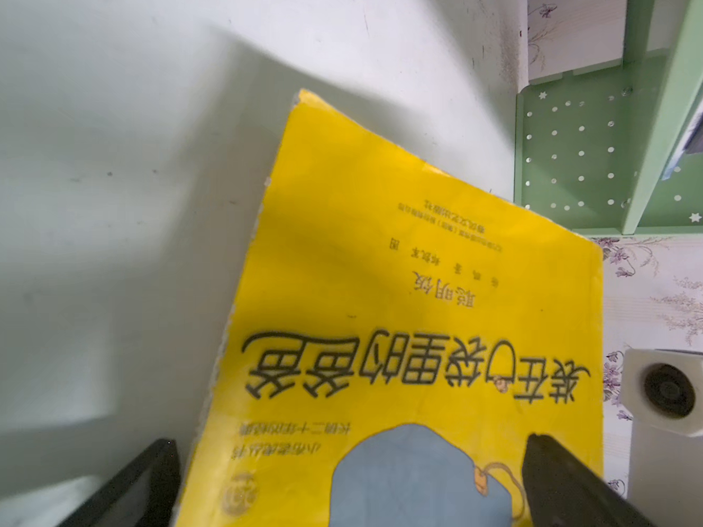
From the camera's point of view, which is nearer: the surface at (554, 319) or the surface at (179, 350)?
the surface at (179, 350)

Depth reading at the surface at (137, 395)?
approx. 9.4 cm

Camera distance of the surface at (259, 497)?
approx. 8.6 cm

